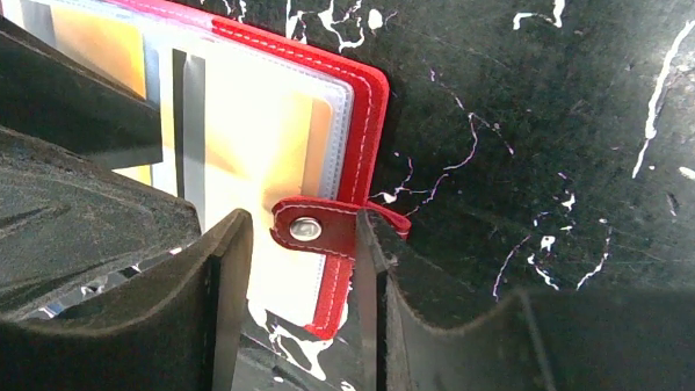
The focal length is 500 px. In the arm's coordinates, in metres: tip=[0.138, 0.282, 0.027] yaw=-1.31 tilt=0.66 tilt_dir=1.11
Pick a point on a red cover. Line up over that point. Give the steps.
Red cover: at (364, 79)
Where the gripper would land: (303, 217)
Gap right in the image ≈ 0.013 m
Gap up in the image ≈ 0.042 m
Image right, in the arm's axes = (cos(yaw), sin(yaw)) = (cos(-1.31), sin(-1.31)) = (0.258, -0.966)
Image up, in the arm's axes = (-sin(yaw), cos(yaw)) = (0.966, 0.258)
Move = gap right * image right + gap up * image up = 0.013 * (0.258, -0.966) + 0.042 * (0.966, 0.258) = (0.044, -0.002) m
New position = tip + move = (0.138, 0.282) + (0.044, -0.002) = (0.182, 0.280) m
Distance to move = sqrt(0.044^2 + (-0.002)^2) = 0.044 m
Already lined up (within 0.02 m)? 0.044 >= 0.02, so no
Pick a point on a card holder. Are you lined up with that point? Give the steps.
Card holder: at (310, 210)
Where the gripper would land: (303, 217)
Gap right in the image ≈ 0.001 m
Gap up in the image ≈ 0.002 m
Image right, in the arm's axes = (cos(yaw), sin(yaw)) = (cos(-1.31), sin(-1.31)) = (0.258, -0.966)
Image up, in the arm's axes = (-sin(yaw), cos(yaw)) = (0.966, 0.258)
Move = gap right * image right + gap up * image up = 0.001 * (0.258, -0.966) + 0.002 * (0.966, 0.258) = (0.002, 0.000) m
New position = tip + move = (0.138, 0.282) + (0.002, 0.000) = (0.140, 0.282) m
Distance to move = sqrt(0.002^2 + 0.000^2) = 0.002 m
Lined up (within 0.02 m)? 0.002 < 0.02, so yes
